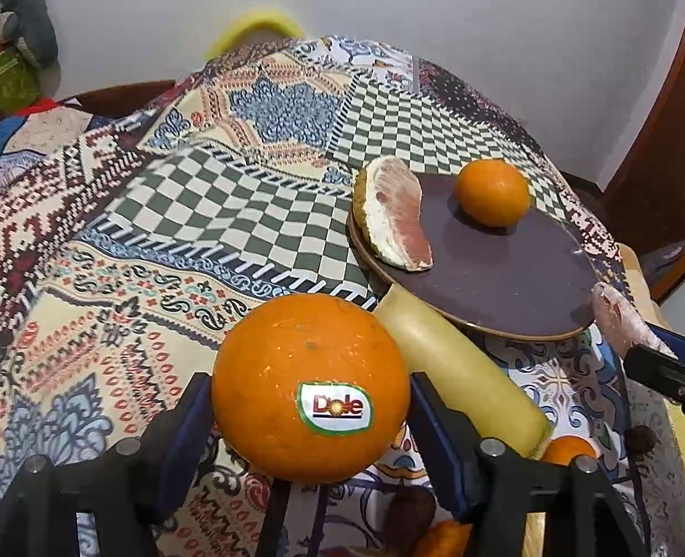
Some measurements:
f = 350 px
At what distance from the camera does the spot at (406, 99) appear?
15.9 in.

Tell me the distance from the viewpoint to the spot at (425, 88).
17.1 in.

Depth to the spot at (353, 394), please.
3.5 in.

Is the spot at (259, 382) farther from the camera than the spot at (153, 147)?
No.

